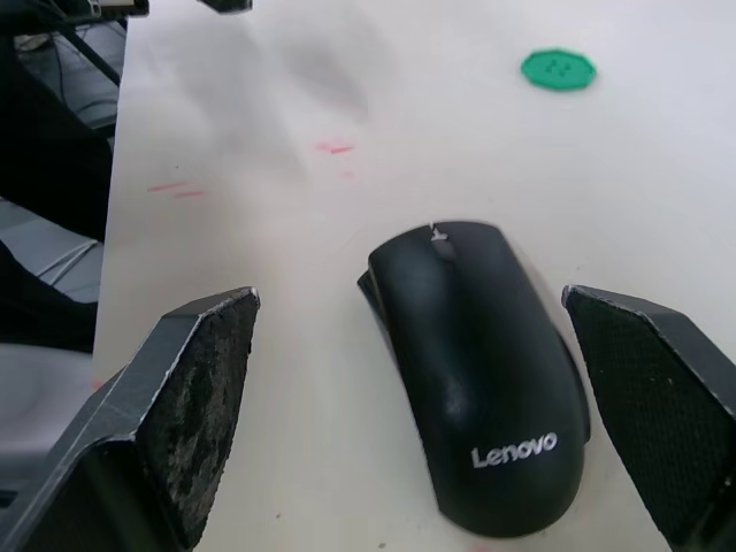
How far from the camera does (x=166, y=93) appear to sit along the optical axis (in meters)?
0.31

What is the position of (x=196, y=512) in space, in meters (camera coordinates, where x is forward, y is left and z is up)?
(0.065, 0.025, -0.035)

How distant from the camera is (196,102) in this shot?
29.8 cm

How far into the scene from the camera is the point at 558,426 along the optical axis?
0.14 metres

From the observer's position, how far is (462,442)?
0.14 metres

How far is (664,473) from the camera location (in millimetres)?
67

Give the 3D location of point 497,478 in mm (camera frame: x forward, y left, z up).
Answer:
(135, -41, -63)

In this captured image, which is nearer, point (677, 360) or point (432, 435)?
point (677, 360)

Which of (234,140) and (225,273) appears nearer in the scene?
(225,273)

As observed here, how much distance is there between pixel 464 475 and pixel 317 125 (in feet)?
0.70

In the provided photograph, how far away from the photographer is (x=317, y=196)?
23.6cm

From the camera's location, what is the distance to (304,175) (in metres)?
0.25

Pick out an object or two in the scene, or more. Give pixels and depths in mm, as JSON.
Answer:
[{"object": "mouse cover", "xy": [478, 385], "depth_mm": 145}]

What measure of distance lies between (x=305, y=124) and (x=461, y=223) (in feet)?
0.45

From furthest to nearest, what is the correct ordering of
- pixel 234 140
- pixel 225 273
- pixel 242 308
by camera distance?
pixel 234 140 > pixel 225 273 > pixel 242 308

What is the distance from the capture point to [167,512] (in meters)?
0.06

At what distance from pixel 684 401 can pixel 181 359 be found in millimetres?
74

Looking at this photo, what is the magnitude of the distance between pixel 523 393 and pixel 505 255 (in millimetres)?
58
